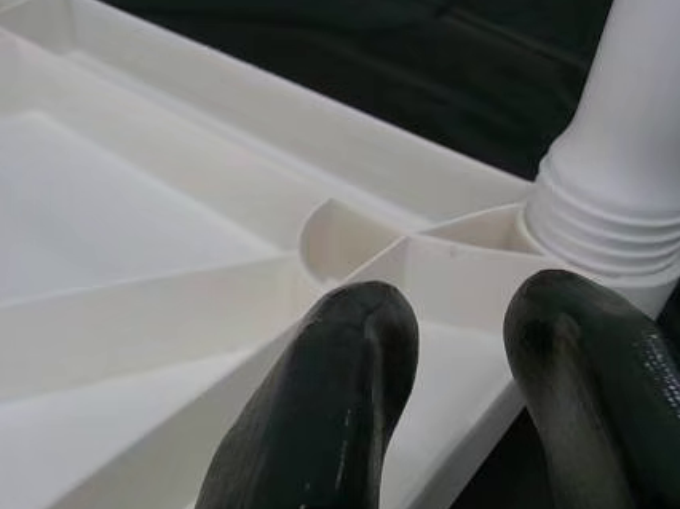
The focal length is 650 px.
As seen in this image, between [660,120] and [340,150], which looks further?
[340,150]

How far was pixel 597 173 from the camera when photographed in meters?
0.176

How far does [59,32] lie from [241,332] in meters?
0.218

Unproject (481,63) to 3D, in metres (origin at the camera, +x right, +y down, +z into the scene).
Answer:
(0.082, -0.112, 0.374)

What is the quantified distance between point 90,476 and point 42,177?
15.8cm

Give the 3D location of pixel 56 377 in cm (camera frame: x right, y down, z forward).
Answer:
(-7.2, 3.1, 17.4)

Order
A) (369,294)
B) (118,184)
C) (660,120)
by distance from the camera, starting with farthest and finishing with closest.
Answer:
(118,184), (660,120), (369,294)

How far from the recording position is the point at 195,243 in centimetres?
22.7

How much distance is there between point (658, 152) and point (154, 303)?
0.456 ft

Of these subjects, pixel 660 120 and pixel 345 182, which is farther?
pixel 345 182

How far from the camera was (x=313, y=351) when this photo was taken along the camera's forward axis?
74mm

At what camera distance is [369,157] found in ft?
0.822

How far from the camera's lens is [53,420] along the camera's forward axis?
0.551ft

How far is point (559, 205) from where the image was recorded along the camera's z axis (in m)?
0.185

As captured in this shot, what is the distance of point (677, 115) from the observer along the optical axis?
0.160 metres

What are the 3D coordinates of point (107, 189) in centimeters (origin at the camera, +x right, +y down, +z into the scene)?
(-8.5, -2.4, 25.1)

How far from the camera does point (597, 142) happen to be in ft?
0.574

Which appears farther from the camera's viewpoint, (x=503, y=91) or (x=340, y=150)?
(x=503, y=91)

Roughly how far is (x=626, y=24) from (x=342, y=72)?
0.652 ft

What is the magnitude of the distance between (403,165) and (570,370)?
176 millimetres

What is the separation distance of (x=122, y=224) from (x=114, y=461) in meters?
0.118

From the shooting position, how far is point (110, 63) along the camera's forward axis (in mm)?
325

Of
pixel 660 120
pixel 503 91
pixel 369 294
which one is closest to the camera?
pixel 369 294
